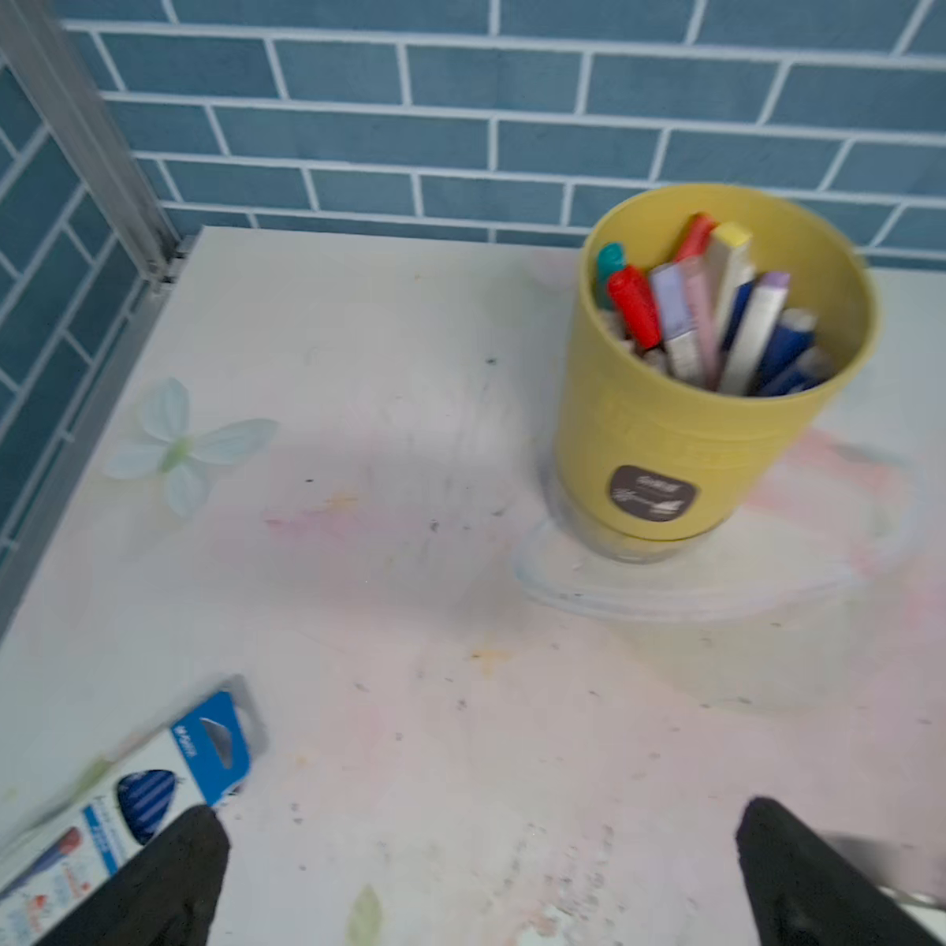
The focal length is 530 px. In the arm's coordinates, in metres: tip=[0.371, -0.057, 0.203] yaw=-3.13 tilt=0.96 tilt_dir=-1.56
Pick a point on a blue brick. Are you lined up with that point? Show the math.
Blue brick: at (457, 76)
Spot straight below the gripper: (481, 811)
Error right in the picture ≈ -0.014 m
Error up in the picture ≈ 0.423 m
Picture right, in the arm's axes = (cos(yaw), sin(yaw)) = (cos(-3.13), sin(-3.13)) = (-1.000, -0.012)
Picture up, in the arm's axes = (-sin(yaw), cos(yaw)) = (0.012, -1.000)
Move = error right × picture right + error up × picture up = -0.014 × (-1.000, -0.012) + 0.423 × (0.012, -1.000) = (0.019, -0.423) m
Goal = tip + move = (0.371, -0.057) + (0.019, -0.423) = (0.390, -0.480) m
Distance to move = √(0.019² + (-0.423)²) = 0.423 m
Lined up (within 0.02 m)? 0.423 ≥ 0.02, so no
